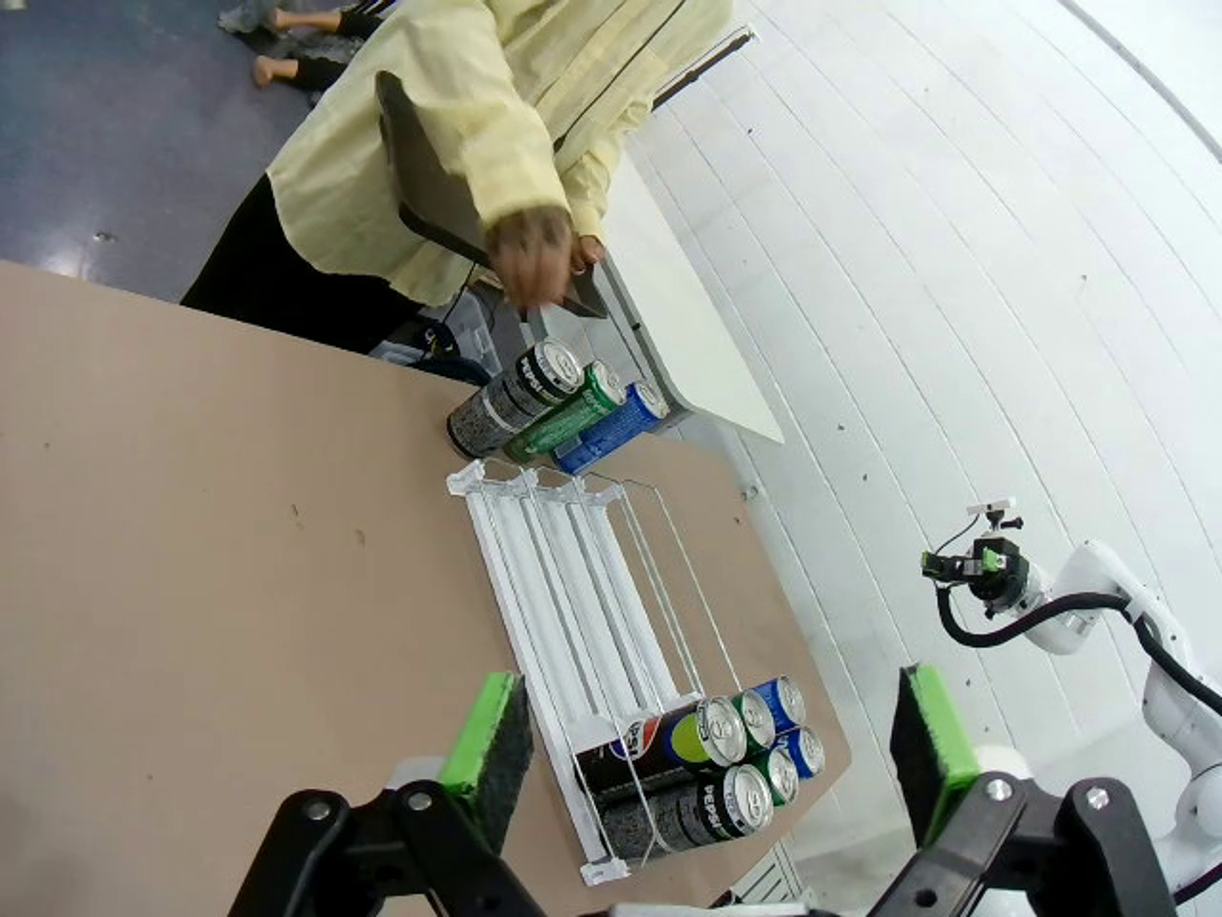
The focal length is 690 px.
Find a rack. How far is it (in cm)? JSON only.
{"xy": [566, 549], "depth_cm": 70.2}
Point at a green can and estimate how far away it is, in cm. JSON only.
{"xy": [600, 392], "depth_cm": 67.0}
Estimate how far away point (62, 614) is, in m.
0.297
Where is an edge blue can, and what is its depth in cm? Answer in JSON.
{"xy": [642, 411], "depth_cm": 73.3}
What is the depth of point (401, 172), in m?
0.674
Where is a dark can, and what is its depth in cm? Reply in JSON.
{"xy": [697, 736], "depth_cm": 47.6}
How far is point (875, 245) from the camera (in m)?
2.067
